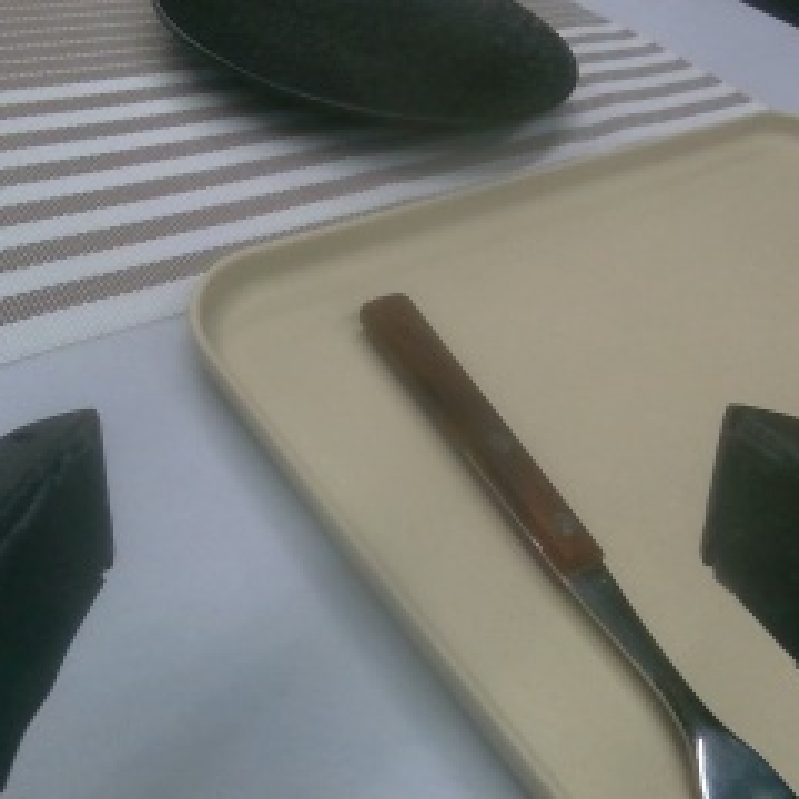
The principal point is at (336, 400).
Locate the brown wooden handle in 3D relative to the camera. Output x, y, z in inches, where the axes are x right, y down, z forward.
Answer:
(0.8, -0.7, 8.4)
